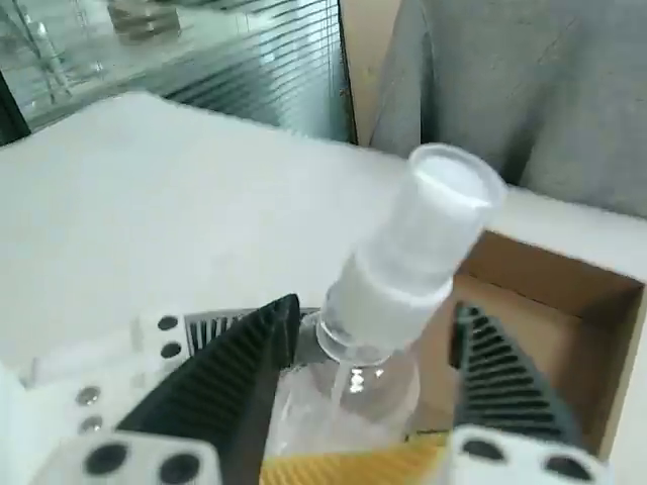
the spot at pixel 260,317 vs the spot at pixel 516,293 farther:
the spot at pixel 516,293
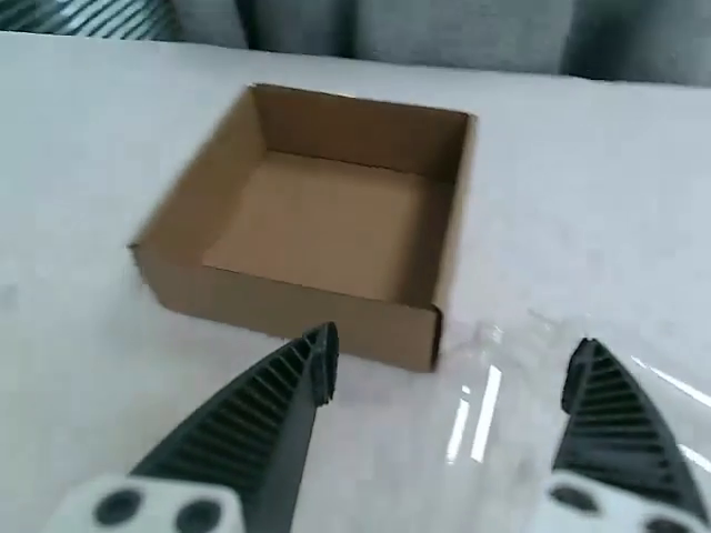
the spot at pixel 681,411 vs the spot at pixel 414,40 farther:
the spot at pixel 414,40
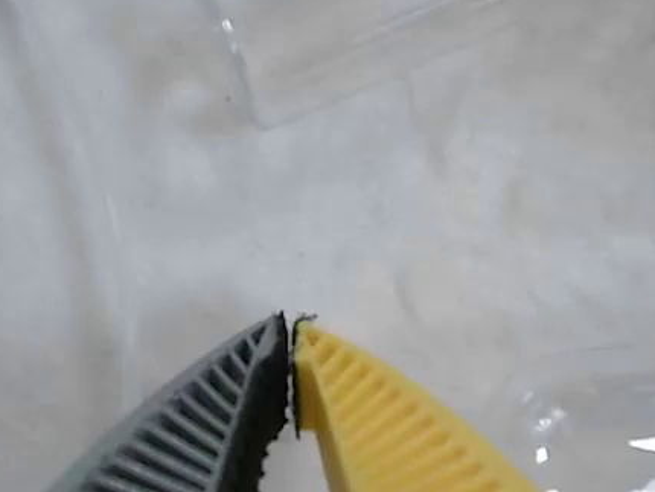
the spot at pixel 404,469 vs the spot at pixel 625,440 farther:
the spot at pixel 625,440
